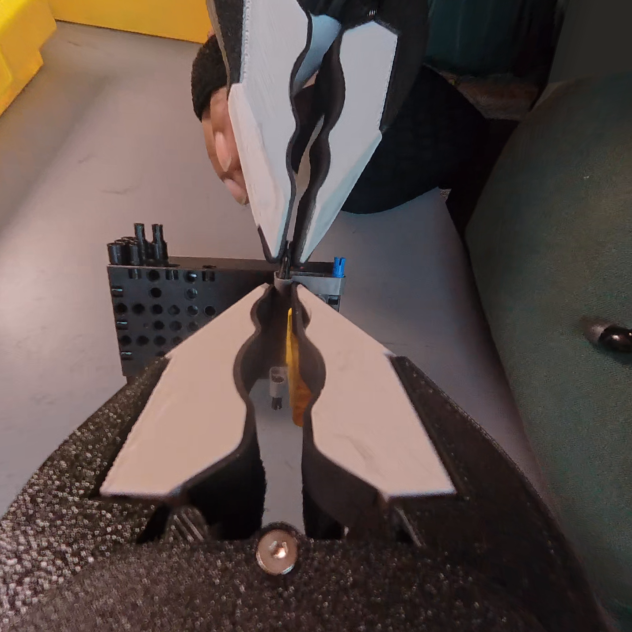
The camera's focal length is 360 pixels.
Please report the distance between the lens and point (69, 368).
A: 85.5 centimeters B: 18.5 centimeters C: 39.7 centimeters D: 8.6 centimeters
B
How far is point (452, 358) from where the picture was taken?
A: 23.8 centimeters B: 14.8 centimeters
A
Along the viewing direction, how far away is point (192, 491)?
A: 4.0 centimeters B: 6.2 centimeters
B
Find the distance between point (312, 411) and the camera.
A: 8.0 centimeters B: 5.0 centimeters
A
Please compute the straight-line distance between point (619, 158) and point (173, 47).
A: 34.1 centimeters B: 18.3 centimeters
A
